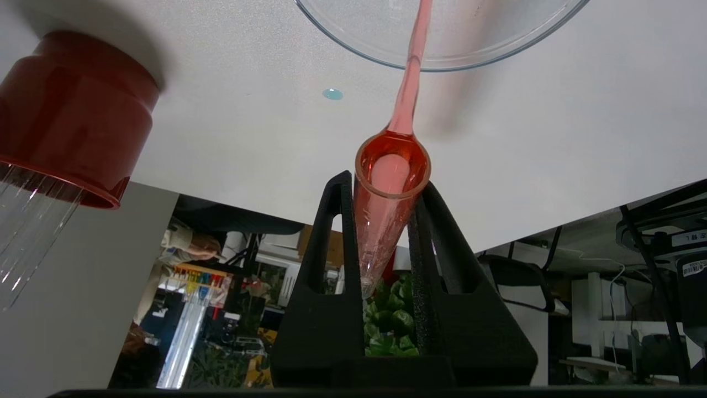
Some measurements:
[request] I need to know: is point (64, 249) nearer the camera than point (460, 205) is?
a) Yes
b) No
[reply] b
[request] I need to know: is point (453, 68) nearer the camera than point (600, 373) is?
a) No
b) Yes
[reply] b
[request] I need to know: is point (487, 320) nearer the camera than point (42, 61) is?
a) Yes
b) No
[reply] a
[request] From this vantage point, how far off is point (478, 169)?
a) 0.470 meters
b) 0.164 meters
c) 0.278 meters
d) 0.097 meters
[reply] c
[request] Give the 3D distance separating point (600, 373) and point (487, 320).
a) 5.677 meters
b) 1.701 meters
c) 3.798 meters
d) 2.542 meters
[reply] c
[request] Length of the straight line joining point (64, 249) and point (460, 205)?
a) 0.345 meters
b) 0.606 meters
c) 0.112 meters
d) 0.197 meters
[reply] b
